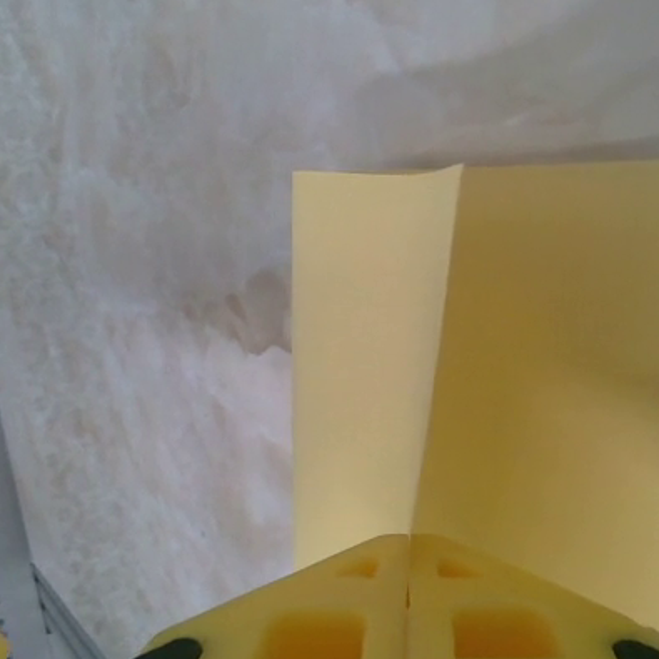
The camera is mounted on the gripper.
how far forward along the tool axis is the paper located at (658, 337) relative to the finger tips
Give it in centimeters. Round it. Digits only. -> 3
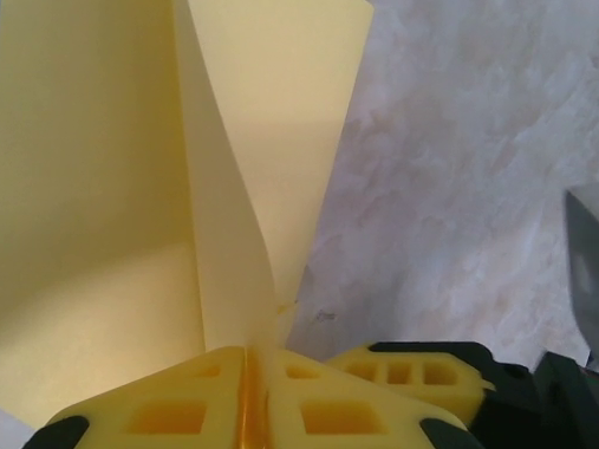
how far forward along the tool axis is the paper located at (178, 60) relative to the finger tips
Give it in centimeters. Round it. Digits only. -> 4
